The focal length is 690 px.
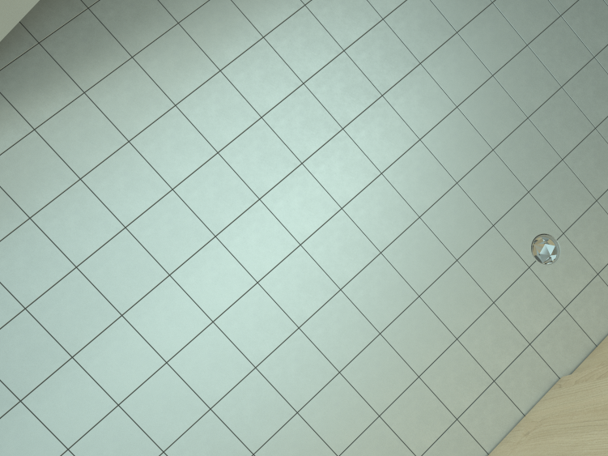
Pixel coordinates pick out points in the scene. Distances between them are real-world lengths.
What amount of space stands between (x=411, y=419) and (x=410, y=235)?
1045mm

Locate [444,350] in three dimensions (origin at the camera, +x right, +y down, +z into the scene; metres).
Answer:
(0.79, 0.66, 3.83)

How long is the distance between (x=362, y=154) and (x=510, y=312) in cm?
123

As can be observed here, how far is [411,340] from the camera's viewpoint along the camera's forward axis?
3.80 metres

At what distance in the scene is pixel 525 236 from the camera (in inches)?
164

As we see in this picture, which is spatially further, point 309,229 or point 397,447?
point 309,229

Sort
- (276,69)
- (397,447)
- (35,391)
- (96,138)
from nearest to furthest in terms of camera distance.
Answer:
(35,391)
(397,447)
(96,138)
(276,69)

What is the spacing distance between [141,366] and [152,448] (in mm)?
418

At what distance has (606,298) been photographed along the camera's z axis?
4.16m

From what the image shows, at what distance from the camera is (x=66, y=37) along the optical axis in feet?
13.1

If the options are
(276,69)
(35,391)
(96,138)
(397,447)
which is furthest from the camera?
(276,69)

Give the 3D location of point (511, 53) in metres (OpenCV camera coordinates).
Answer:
(1.24, -0.99, 4.57)

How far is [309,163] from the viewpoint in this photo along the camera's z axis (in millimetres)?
4037

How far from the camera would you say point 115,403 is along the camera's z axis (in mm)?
3357

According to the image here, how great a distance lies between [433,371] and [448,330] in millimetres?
253

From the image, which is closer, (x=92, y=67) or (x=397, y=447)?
(x=397, y=447)

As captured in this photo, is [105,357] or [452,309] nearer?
[105,357]

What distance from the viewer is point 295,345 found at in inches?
144

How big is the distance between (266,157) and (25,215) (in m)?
1.28

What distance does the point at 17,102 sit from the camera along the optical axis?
3803mm

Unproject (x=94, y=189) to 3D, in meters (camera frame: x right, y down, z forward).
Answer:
(-1.06, -0.18, 3.73)

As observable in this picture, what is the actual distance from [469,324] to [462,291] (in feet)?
0.64

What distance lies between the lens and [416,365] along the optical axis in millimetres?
3759
